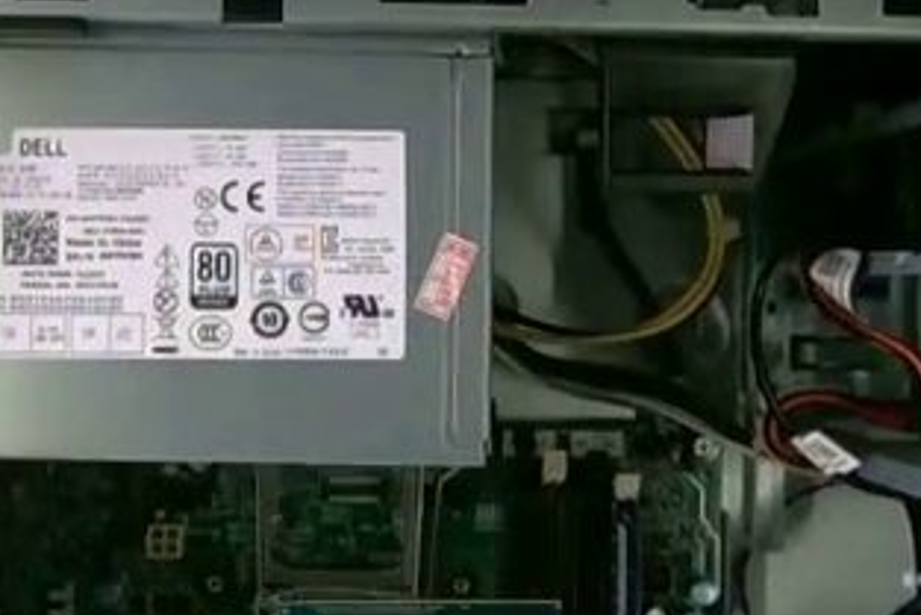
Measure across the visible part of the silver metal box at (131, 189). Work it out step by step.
Real size ≈ 7.8 cm
Endpoints: (128, 458), (133, 37)
Apparent size = √((133 − 128)² + (458 − 37)²) = 421 px
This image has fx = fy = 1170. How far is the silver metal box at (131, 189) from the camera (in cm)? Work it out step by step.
Depth = focal length × real size / apparent size = 1170 × 7.8 / 421 = 21.7 cm
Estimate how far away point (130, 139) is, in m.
0.217
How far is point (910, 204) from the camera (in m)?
0.282
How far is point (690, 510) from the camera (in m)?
0.359
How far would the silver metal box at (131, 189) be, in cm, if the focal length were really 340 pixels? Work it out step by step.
Depth = focal length × real size / apparent size = 340 × 7.8 / 421 = 6.3 cm
